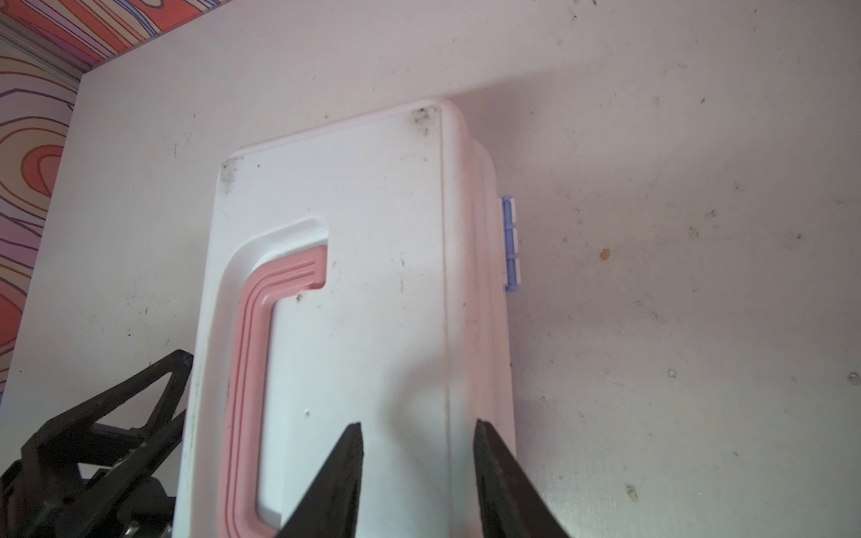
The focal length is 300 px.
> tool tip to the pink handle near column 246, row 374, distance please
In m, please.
It measures 0.089m.
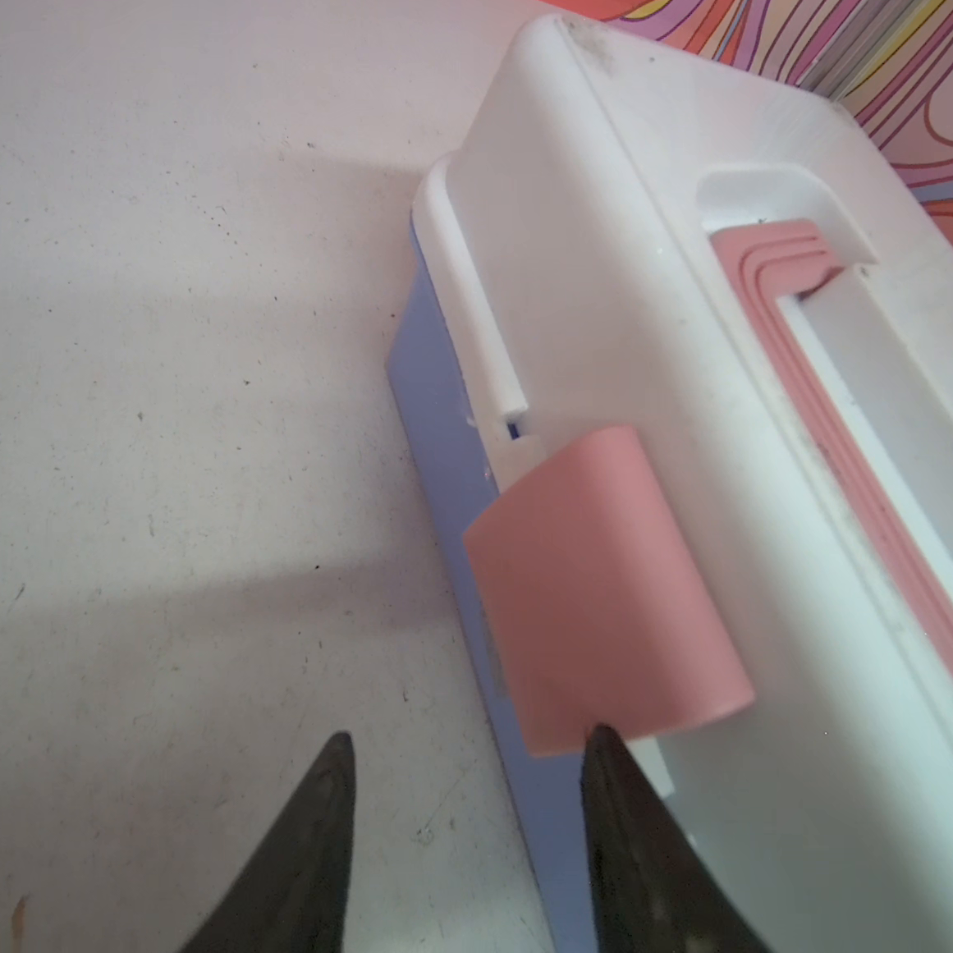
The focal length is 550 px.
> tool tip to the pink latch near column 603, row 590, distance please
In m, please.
It measures 0.037m.
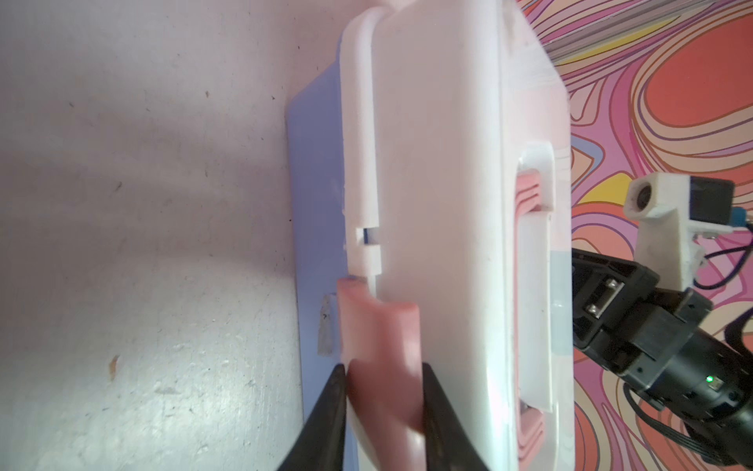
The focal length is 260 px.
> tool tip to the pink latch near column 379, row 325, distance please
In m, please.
It measures 0.032m.
